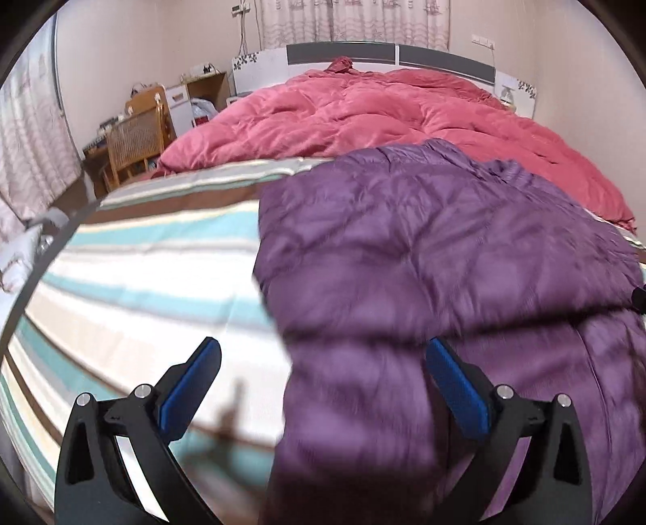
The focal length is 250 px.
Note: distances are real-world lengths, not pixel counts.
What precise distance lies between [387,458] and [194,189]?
14.82 inches

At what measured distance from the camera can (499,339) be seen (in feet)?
0.377

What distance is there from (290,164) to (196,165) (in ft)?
0.960

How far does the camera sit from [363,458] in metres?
0.091

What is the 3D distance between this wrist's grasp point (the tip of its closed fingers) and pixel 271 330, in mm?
49

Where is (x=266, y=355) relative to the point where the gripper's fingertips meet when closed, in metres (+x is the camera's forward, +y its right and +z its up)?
(0.020, -0.036, -0.020)

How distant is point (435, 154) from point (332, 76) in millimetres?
1421

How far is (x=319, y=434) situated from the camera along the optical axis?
10.2 centimetres

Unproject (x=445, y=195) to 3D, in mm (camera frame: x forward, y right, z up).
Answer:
(176, 98, 60)

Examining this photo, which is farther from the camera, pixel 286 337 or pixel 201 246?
pixel 201 246

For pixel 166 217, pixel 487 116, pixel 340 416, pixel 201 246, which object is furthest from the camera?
pixel 487 116

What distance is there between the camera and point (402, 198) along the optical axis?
0.177m

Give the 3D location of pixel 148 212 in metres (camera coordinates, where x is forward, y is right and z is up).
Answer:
(0.288, -0.250, 0.084)

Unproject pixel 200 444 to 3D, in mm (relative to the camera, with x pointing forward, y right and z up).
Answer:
(106, -72, -101)

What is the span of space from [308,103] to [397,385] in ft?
2.531

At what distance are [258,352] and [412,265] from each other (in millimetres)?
111

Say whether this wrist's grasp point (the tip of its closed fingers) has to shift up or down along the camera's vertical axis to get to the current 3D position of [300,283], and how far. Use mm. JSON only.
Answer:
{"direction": "up", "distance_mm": 28}

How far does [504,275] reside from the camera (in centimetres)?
12.0

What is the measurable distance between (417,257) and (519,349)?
90mm

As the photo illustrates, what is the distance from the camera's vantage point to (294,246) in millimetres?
161

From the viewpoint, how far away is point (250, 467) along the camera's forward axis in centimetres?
9.9

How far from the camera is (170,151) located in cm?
48.3

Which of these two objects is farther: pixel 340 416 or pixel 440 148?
pixel 440 148

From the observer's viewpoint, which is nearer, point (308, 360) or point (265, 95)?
point (308, 360)

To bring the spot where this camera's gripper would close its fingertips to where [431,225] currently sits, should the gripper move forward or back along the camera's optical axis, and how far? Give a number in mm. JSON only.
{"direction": "forward", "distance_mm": 24}

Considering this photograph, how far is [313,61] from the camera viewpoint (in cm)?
154.8

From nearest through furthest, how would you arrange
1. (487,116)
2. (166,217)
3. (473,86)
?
(166,217)
(487,116)
(473,86)
